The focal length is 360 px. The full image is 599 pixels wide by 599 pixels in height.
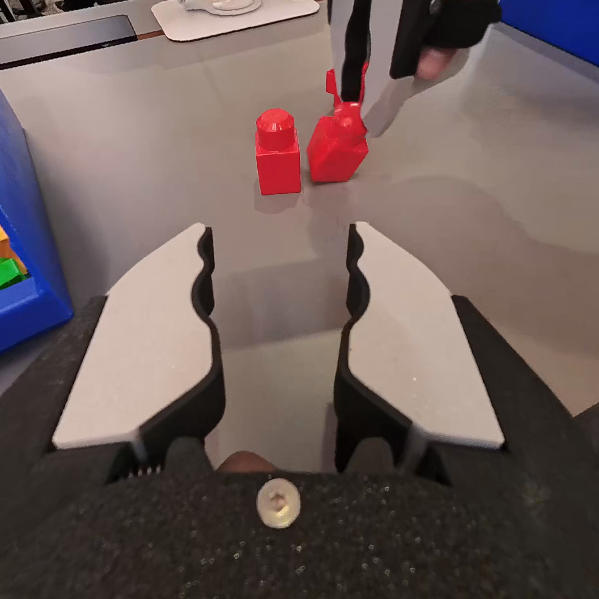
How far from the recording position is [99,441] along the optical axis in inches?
2.46

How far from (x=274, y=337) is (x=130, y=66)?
40.2 cm

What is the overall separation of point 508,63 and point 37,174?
492 millimetres

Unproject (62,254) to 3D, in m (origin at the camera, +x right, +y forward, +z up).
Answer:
(-0.169, 0.247, 0.034)

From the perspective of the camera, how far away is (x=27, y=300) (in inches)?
6.67

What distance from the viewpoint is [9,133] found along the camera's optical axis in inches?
9.02

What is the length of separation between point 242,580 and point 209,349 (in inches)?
1.58

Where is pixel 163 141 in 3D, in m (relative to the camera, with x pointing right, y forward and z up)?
(-0.128, 0.315, 0.151)

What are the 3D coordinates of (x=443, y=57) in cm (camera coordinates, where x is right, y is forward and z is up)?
(7.4, 17.4, 12.6)

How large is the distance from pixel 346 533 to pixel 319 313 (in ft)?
0.563

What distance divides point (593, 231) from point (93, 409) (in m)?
0.307

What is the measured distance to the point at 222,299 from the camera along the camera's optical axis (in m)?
0.227

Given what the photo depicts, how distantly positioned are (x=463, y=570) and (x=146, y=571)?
3.8cm

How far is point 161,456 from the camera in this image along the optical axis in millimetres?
69

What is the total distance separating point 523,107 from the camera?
12.99 inches

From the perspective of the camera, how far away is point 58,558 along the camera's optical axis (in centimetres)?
4.8

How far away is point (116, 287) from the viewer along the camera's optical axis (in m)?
0.092

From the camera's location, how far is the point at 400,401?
7.1 centimetres
